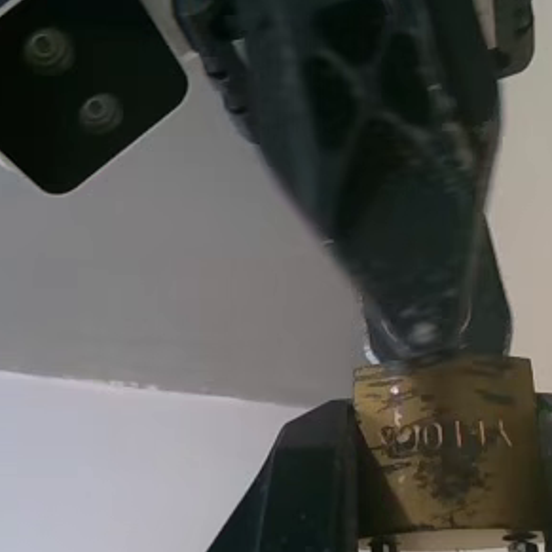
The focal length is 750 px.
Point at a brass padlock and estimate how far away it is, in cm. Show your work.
Location: (446, 425)
Edge pixels: (443, 362), (454, 549)
Apparent size = sqrt((454 - 443)**2 + (549 - 362)**2) = 187 px
Real size ~ 2.3 cm
Distance = focal length * real size / apparent size = 750 * 2.3 / 187 = 9.2 cm
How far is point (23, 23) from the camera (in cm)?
13.0
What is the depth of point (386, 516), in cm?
8.9
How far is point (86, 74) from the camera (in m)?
0.142
